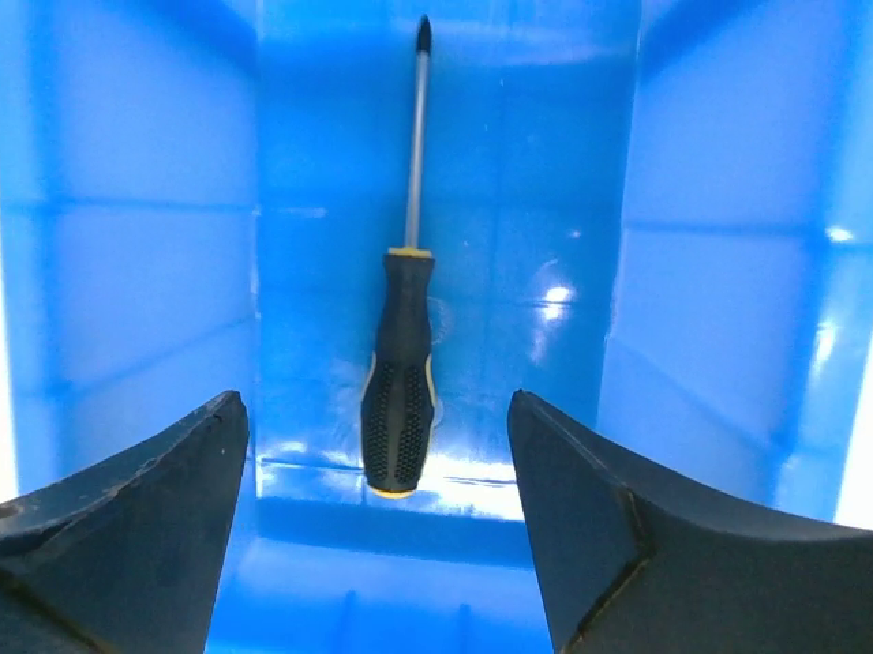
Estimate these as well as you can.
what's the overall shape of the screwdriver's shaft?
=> long, thin and straight
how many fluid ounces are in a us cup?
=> there are 8 us fluid ounces in a us cup.
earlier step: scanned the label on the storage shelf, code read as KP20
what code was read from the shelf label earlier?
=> kp20
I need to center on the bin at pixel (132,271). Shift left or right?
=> left
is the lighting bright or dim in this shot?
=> bright, with some glare
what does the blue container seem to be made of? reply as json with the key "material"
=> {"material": "plastic"}
